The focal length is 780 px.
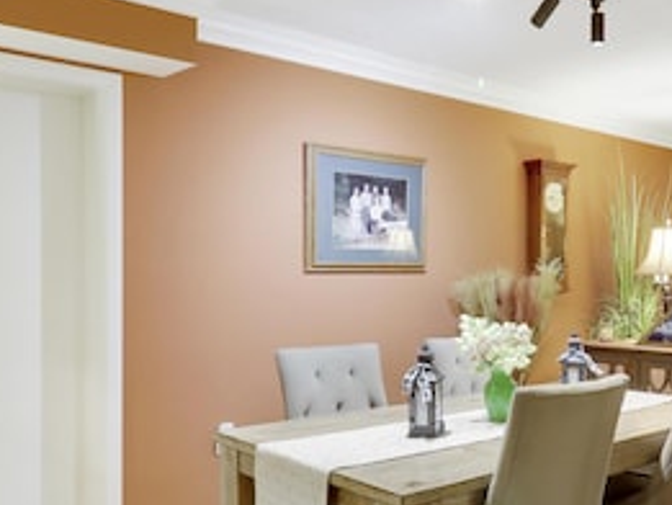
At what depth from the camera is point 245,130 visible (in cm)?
392

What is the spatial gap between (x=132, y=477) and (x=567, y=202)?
3.30 metres

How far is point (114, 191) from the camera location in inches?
139

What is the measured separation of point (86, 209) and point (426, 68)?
2000mm

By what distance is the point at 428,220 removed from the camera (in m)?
4.55

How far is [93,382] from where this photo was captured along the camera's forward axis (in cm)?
356

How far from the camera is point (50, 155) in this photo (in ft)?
12.0

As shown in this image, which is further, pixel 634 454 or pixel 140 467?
pixel 140 467

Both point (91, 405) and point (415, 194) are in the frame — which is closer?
point (91, 405)

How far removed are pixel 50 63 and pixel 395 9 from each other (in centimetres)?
144

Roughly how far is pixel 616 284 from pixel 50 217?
12.6ft

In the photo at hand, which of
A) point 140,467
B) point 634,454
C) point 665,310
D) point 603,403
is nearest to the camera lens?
point 603,403

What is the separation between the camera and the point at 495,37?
393cm

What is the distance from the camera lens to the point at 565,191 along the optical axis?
17.0 feet

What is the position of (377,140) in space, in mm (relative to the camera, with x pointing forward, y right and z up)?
(4366, 250, 612)

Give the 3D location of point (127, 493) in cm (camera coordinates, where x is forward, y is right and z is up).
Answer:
(354, -87, -105)

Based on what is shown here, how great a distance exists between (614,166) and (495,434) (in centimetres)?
373

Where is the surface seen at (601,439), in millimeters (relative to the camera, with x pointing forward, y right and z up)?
(2052, 736, -519)

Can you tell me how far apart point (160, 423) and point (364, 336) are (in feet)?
3.83

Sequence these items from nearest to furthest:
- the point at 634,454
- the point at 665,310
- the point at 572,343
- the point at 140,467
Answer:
the point at 634,454 < the point at 572,343 < the point at 140,467 < the point at 665,310

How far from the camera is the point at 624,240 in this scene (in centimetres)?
540

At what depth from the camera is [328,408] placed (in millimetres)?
3253

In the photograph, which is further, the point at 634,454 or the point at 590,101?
the point at 590,101
